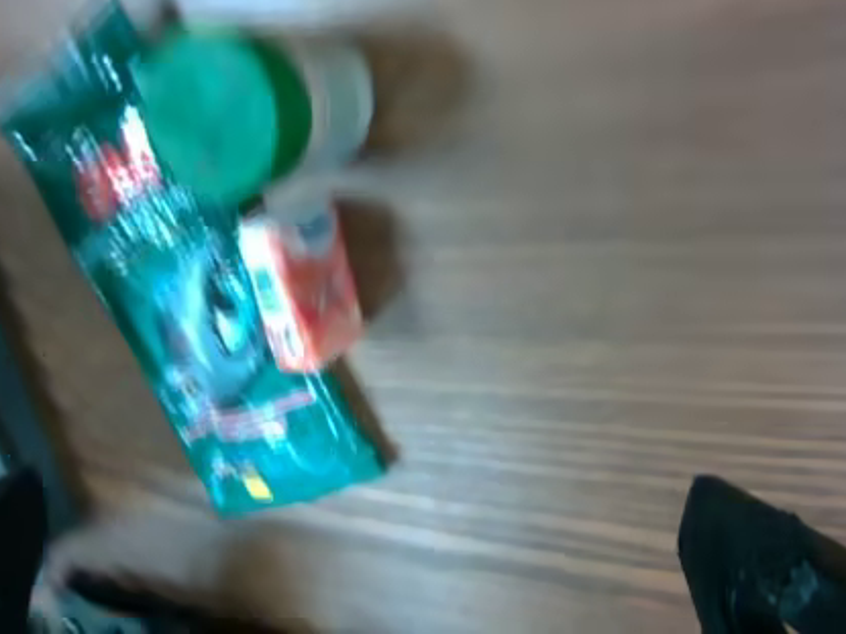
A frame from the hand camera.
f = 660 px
Straight-line distance, gripper fingertips to the packet located at x=276, y=447? Answer in a sentence. Distance from the claw tips to the packet located at x=276, y=447 is estimated at 11.6 inches.
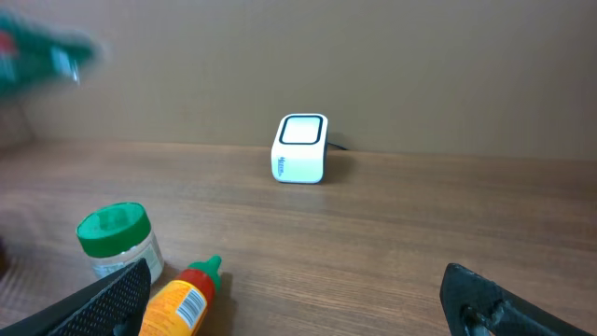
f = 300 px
Straight-line distance, gripper fingertips to the ribbed green nozzle located at x=208, y=266? Answer in a sentence. Distance from the claw tips to the ribbed green nozzle located at x=208, y=266 is estimated at 9.7 inches.
